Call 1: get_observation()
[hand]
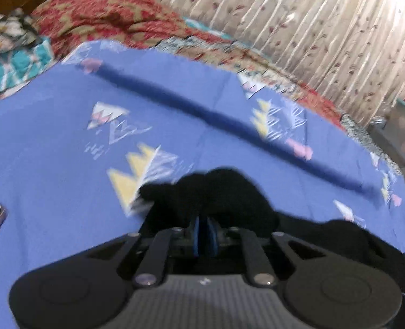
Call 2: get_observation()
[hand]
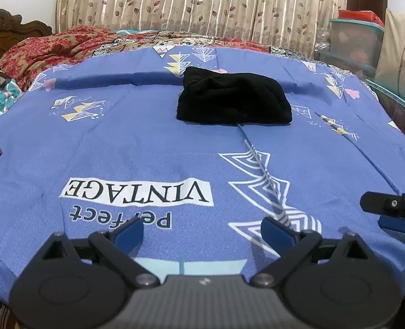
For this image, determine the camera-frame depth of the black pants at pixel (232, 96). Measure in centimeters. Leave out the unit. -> 32.2
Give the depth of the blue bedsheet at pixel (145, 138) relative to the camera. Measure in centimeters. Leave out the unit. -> 28.0
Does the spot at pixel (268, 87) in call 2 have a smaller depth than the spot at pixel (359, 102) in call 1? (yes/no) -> Yes
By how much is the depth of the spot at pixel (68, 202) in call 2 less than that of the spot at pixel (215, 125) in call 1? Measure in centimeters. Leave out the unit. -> 27.6
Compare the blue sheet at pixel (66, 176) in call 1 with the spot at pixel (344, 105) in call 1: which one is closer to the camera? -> blue sheet at pixel (66, 176) in call 1
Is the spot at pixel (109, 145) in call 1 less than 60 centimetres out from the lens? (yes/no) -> Yes
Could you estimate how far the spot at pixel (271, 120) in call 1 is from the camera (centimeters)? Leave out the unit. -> 46.2
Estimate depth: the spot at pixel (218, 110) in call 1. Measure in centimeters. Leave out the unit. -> 43.2
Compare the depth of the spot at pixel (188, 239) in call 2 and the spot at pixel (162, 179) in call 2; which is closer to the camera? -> spot at pixel (188, 239) in call 2
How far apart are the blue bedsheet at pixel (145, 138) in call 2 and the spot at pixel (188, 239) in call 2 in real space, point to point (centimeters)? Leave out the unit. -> 17.7
